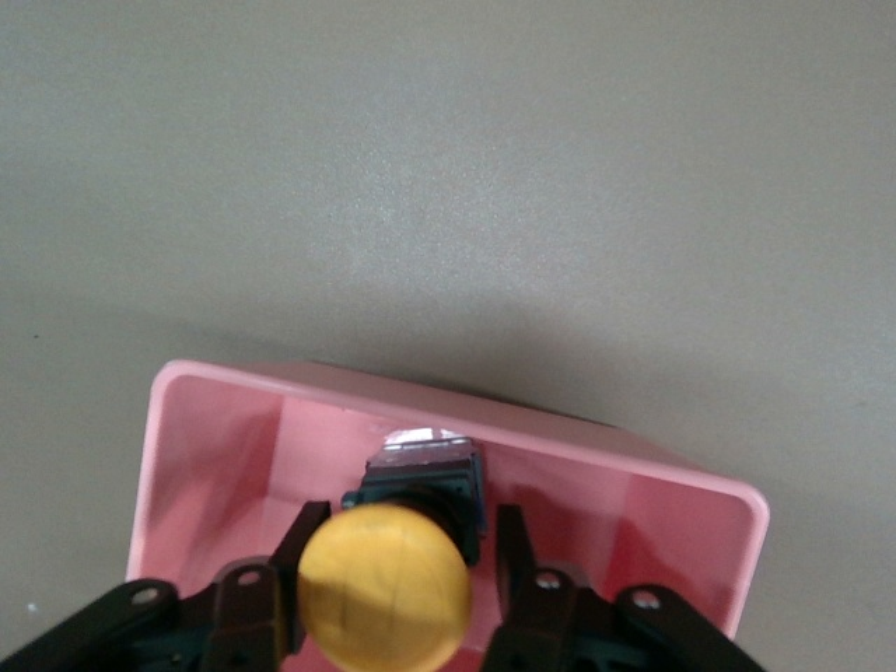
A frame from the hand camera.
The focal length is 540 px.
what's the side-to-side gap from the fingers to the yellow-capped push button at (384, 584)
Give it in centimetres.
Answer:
Left: 0.4cm
